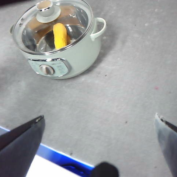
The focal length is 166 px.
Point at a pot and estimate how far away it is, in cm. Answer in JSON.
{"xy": [74, 55], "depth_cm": 45.9}
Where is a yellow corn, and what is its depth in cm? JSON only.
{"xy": [59, 35], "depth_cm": 53.4}
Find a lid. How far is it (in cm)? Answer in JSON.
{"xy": [74, 22], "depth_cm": 57.3}
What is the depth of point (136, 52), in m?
0.554
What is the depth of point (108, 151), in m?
0.414
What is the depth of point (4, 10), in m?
0.800
